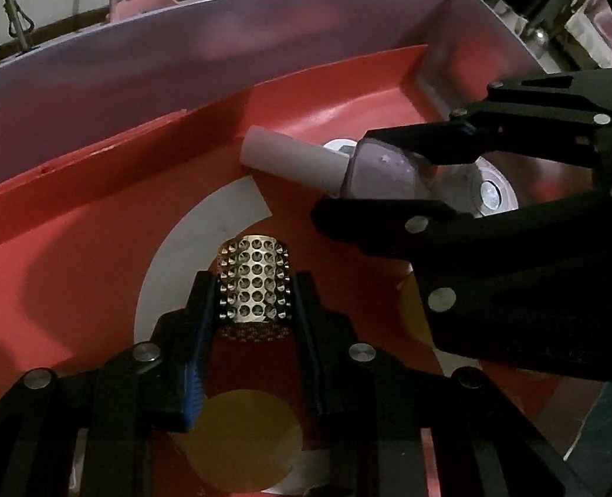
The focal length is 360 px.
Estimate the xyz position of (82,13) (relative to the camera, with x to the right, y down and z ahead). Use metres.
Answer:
(-0.730, -0.768, 0.843)

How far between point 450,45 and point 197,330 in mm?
194

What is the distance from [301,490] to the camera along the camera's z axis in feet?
0.399

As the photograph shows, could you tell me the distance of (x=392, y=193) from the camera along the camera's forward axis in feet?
0.437

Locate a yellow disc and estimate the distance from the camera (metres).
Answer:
(246, 442), 0.107 metres

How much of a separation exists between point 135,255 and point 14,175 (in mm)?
55

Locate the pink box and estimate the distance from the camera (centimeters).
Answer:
(138, 46), 8.7 centimeters

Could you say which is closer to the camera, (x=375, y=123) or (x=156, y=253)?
(x=156, y=253)

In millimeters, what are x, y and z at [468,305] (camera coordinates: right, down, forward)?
(38, 14, 78)

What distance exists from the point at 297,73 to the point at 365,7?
4.4 cm

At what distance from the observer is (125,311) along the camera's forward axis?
12.0cm

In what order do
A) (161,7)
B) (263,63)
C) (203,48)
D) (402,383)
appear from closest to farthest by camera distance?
(402,383) → (203,48) → (263,63) → (161,7)

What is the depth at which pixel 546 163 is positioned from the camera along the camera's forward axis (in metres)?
0.167

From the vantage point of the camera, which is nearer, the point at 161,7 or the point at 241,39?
the point at 241,39

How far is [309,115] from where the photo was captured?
16.3 centimetres

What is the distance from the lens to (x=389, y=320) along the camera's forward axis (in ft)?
0.505

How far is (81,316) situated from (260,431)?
76 millimetres

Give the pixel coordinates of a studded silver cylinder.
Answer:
[253,280]

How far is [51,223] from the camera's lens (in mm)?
116

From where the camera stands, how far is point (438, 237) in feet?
0.310
